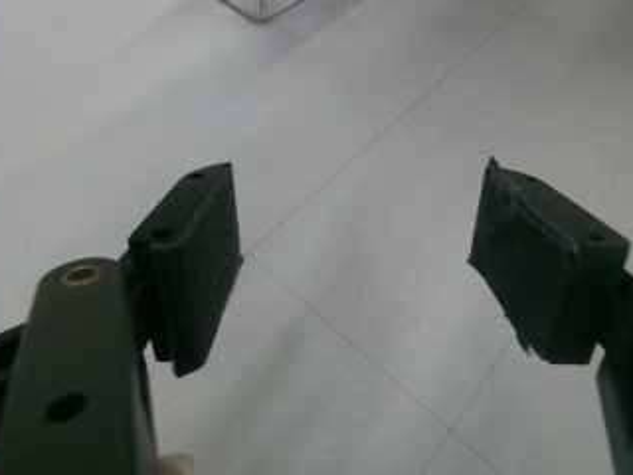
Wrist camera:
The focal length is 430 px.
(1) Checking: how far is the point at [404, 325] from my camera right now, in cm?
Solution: 15.1
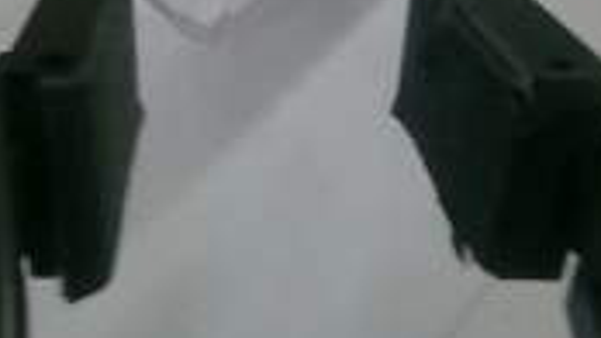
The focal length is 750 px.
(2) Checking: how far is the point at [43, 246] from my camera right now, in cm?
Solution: 8.7
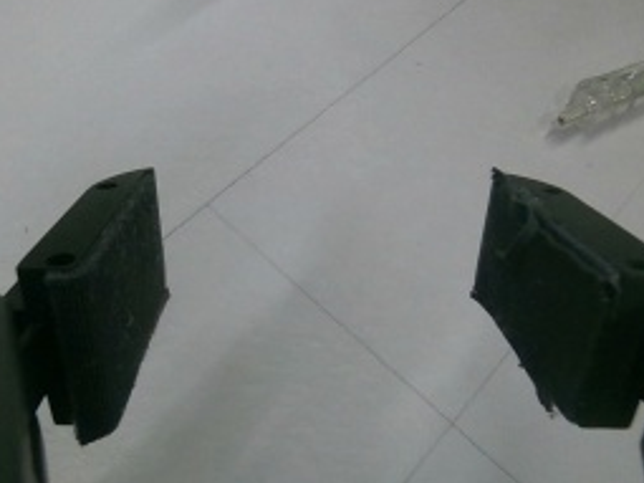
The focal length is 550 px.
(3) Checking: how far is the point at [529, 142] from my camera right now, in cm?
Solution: 18.8
